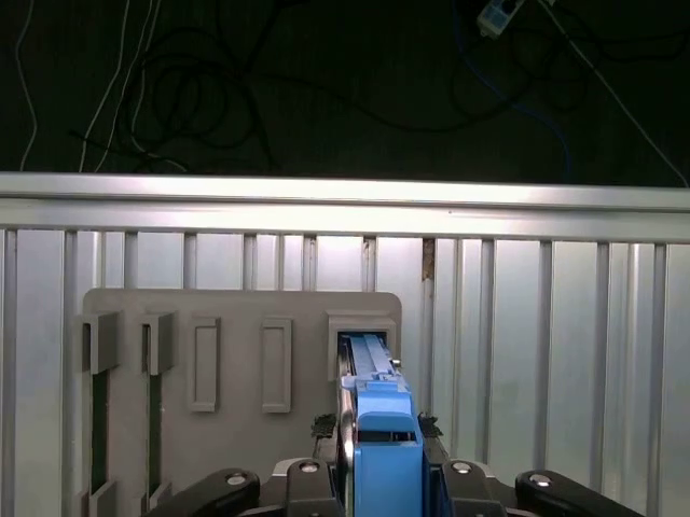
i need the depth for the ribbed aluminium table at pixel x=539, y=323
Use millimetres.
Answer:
287 mm
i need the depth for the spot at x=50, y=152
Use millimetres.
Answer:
1125 mm
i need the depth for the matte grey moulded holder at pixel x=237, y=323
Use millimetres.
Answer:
273 mm
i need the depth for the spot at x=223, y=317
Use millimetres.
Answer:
273 mm
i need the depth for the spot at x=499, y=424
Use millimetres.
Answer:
287 mm
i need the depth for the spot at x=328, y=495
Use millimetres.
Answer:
93 mm
